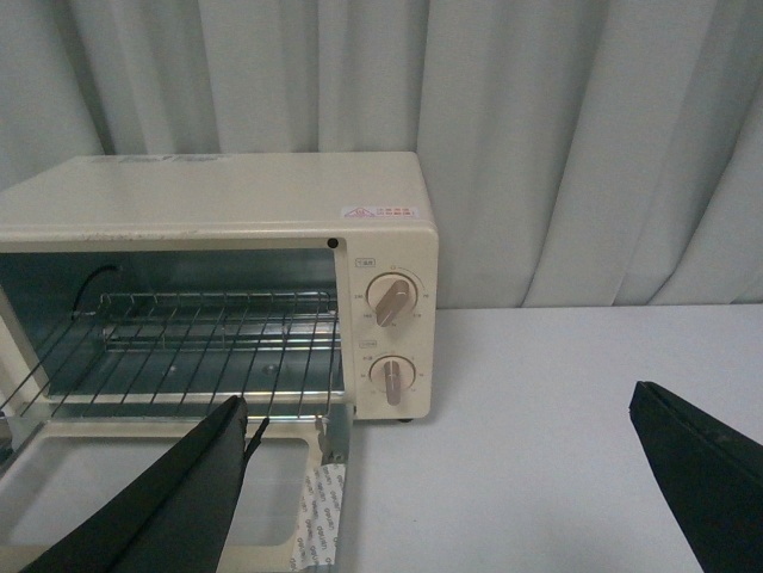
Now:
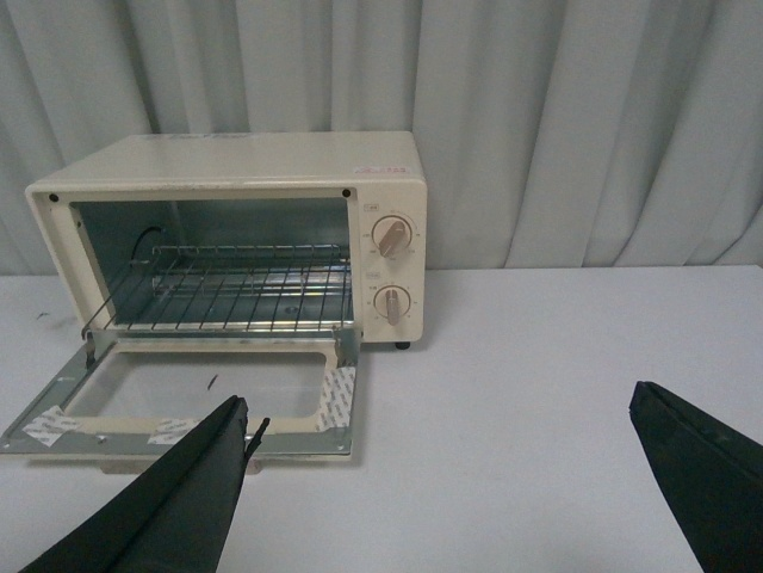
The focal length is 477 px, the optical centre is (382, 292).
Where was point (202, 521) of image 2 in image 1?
on the gripper
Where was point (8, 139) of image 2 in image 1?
out of view
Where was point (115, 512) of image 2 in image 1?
on the gripper
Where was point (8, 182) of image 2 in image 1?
out of view
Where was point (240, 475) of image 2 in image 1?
on the gripper
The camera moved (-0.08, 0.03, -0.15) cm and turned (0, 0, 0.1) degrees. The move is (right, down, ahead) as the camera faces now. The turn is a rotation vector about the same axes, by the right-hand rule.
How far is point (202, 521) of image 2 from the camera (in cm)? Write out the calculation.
In image 1: it moves with the camera, so can't triangulate
Depth ~ 8.0 cm
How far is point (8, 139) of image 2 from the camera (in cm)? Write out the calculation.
In image 1: out of view, so can't triangulate
Depth ~ 56.7 cm
